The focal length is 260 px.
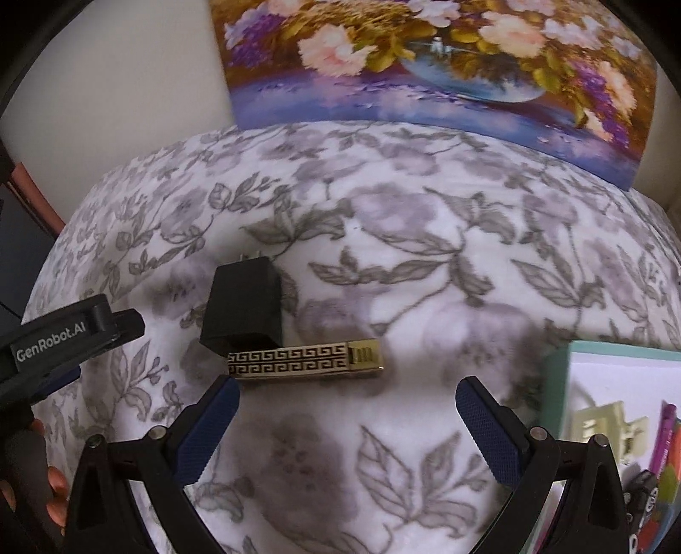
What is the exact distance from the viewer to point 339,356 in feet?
0.390

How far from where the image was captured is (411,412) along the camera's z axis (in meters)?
0.120

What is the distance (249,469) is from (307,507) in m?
0.037

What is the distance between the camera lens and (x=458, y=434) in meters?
0.111

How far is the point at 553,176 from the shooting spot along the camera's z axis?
18.9 cm

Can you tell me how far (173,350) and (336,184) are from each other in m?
0.175

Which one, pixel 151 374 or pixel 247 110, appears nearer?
pixel 151 374

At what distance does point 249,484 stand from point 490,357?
149 mm

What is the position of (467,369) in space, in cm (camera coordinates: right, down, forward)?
(6.5, 3.7, 12.5)

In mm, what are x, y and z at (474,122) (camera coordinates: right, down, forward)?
(145, -200, 217)

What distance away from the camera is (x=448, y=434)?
0.367 feet

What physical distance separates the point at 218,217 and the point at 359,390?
18.2 cm

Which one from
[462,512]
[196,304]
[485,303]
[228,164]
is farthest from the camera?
[228,164]

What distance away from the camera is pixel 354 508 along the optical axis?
0.100 meters

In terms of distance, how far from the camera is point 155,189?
0.254 meters

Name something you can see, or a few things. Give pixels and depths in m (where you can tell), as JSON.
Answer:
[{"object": "teal-rimmed white tray", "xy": [558, 383], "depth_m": 0.092}, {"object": "cream clip", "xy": [604, 425]}, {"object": "black plug adapter", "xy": [243, 304], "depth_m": 0.127}, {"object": "gold patterned bar", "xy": [304, 362], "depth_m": 0.120}, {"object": "flower painting", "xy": [425, 63]}]

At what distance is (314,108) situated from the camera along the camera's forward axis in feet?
0.819

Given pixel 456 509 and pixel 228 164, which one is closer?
pixel 456 509
